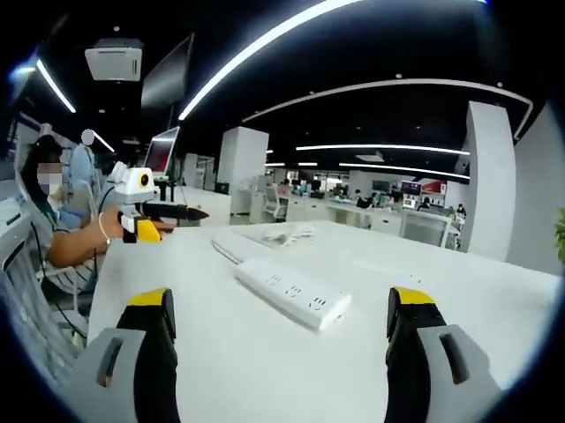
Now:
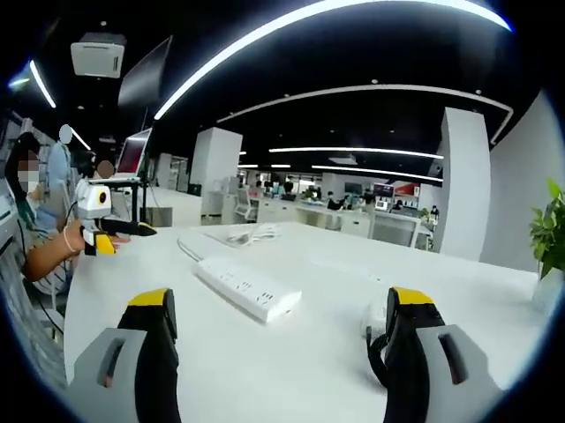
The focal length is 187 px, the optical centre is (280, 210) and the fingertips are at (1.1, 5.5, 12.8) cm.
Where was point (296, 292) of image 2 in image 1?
[345, 295]
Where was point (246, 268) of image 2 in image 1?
[289, 270]
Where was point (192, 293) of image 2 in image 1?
[235, 299]
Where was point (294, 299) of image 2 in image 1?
[344, 303]
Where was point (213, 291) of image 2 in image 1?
[258, 296]
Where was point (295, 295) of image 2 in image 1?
[345, 299]
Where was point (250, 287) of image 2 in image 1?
[299, 292]
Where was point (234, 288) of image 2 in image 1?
[282, 293]
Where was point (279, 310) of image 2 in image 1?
[331, 316]
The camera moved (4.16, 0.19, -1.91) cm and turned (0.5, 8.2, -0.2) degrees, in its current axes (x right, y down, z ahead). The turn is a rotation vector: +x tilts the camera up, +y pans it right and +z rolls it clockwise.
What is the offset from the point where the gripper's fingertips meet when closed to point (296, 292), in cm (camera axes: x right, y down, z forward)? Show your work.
Same point in image 1: (345, 295)
Lens distortion: too large to triangulate
Depth: about 29.2 cm
Right of the camera: about 2.6 cm
Down from the camera: about 13.6 cm
From the fingertips = (right, down, depth) - fingertips = (2.6, 13.6, 29.2) - (1.1, 5.5, 12.8) = (1.5, 8.1, 16.4) cm
Between the fingers? no
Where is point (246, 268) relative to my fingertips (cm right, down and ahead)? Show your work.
Same point in image 1: (289, 270)
Lens distortion: too large to triangulate
Depth: about 36.0 cm
Right of the camera: about -6.9 cm
Down from the camera: about 11.6 cm
From the fingertips = (right, down, depth) - fingertips = (-6.9, 11.6, 36.0) - (1.1, 5.5, 12.8) = (-8.0, 6.1, 23.2) cm
Between the fingers? no
